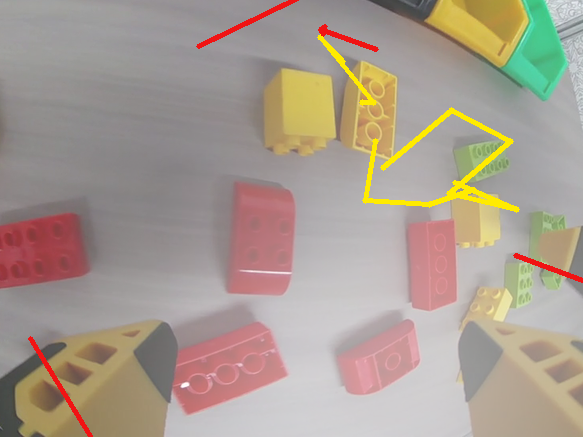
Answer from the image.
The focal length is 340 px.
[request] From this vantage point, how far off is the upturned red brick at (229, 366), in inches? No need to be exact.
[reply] In camera coordinates, the upturned red brick at (229, 366) has a depth of 6 inches.
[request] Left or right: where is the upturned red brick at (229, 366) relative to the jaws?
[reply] The upturned red brick at (229, 366) is positioned to the gripper's left.
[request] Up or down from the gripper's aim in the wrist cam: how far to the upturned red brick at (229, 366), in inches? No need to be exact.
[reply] The TCP, moving up or down in the tool frame to center on the upturned red brick at (229, 366), needs to go 3 inches down.
